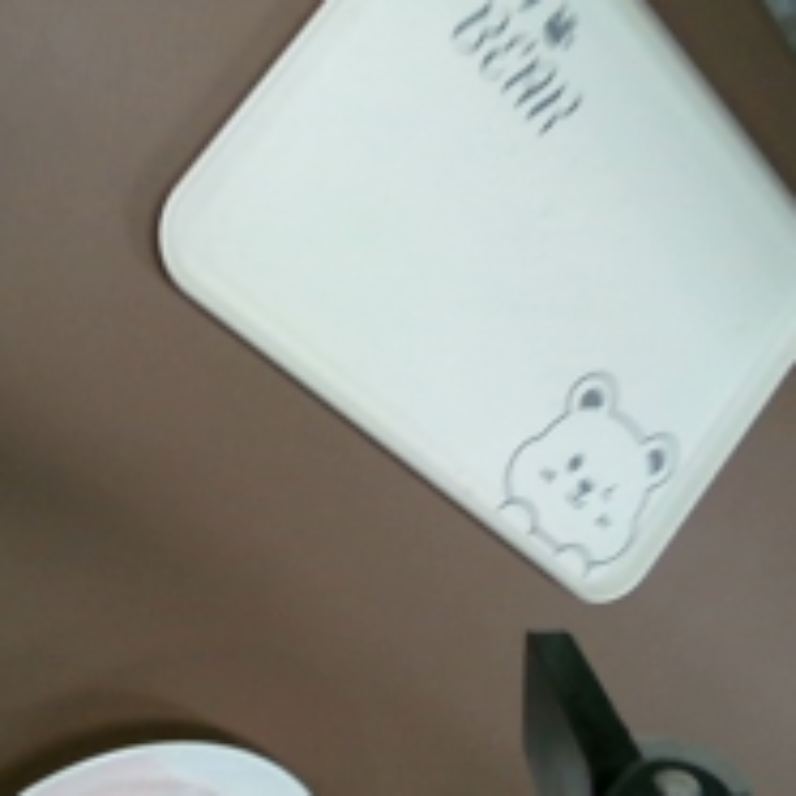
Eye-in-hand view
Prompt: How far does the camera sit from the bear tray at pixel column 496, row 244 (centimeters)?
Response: 49 centimetres.

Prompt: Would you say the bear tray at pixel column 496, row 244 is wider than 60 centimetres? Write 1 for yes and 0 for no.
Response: 0

